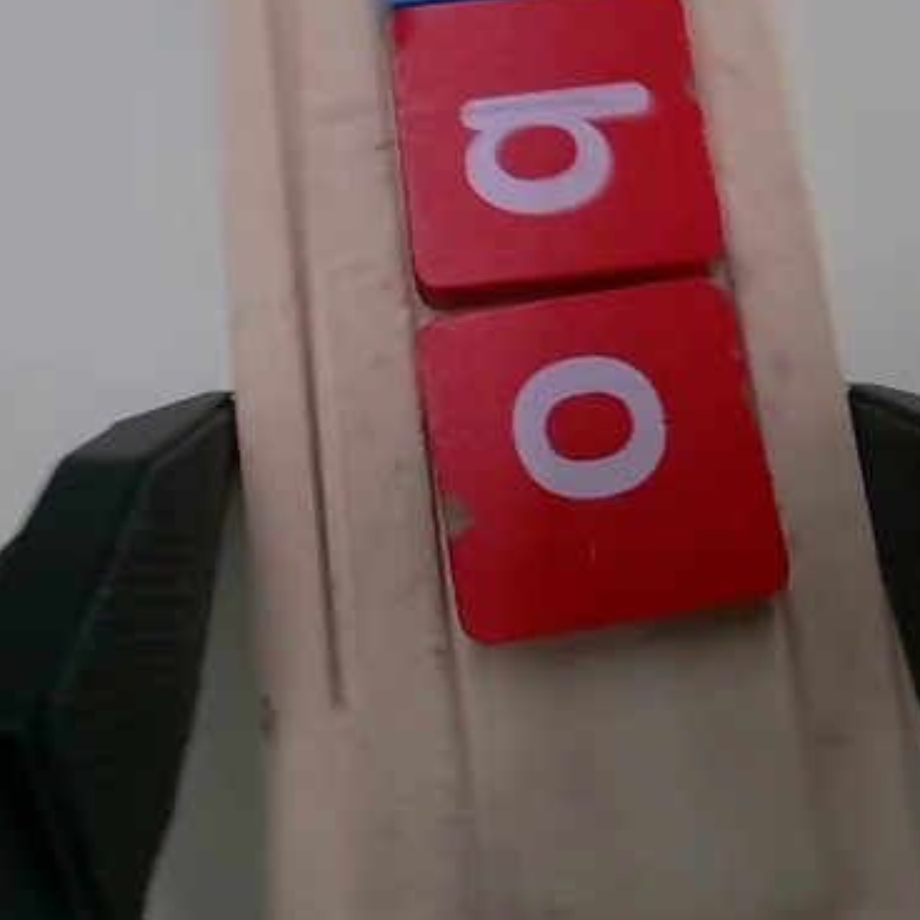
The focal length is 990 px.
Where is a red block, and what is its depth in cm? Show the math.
Position in the image: (608, 498)
Opposite edges: (574, 299), (628, 622)
Apparent size = sqrt((628 - 574)^2 + (622 - 299)^2) = 327 px
Physical size ≈ 2.9 cm
Depth = focal length * physical size / apparent size = 990 * 2.9 / 327 = 8.8 cm
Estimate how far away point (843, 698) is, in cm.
8.5
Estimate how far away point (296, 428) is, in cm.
9.1
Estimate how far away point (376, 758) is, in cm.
8.7
